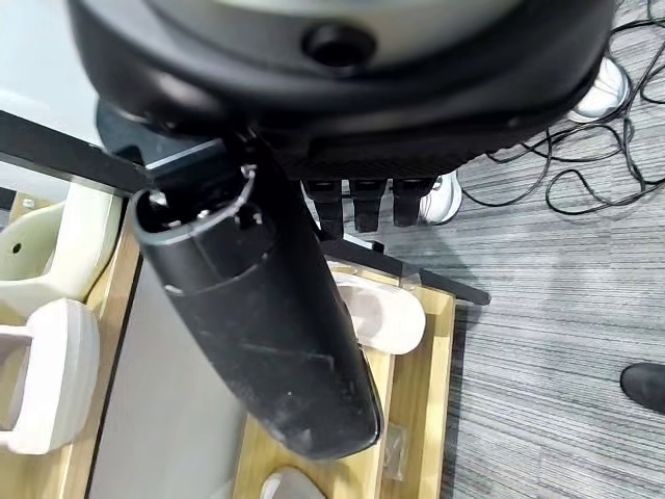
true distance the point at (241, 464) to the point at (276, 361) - 614 millimeters.
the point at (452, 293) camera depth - 571 millimeters.
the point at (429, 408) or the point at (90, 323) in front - The point at (90, 323).
